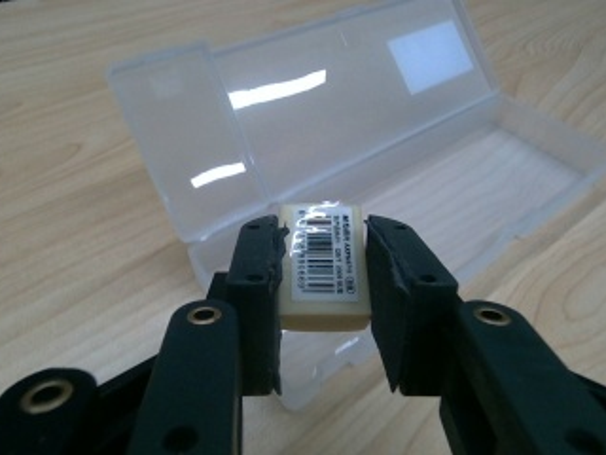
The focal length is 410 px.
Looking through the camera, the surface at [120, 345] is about 152 mm away.
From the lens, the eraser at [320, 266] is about 95 mm away.
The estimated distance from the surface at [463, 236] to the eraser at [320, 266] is 128 mm.
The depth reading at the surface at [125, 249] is 182 mm.
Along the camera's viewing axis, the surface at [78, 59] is 290 mm out.
